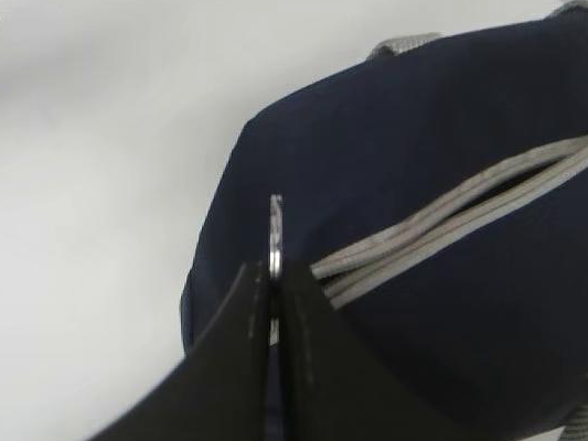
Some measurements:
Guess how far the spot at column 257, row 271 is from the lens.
111mm.
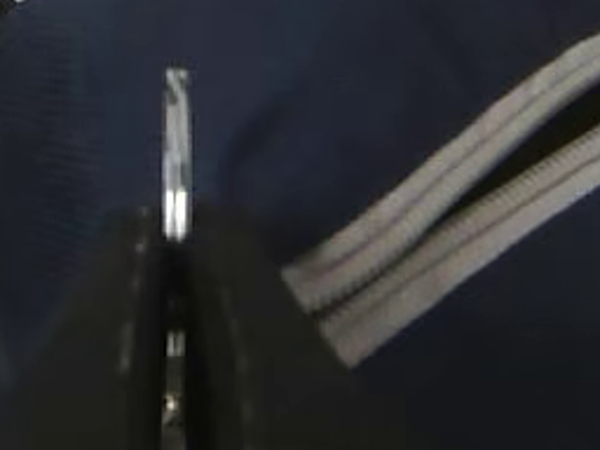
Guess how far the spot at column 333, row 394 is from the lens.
87mm.
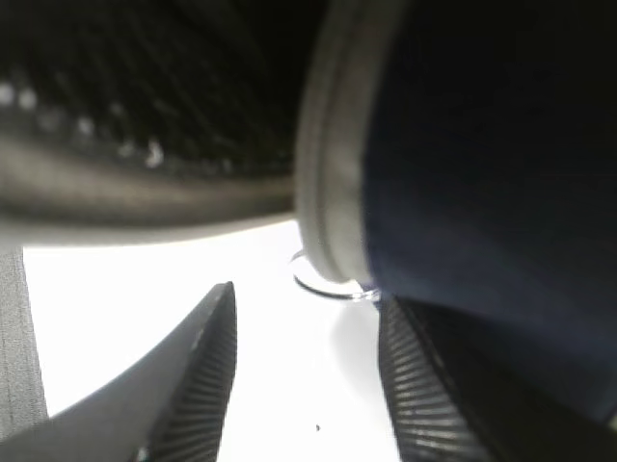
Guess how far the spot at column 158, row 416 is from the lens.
66mm.
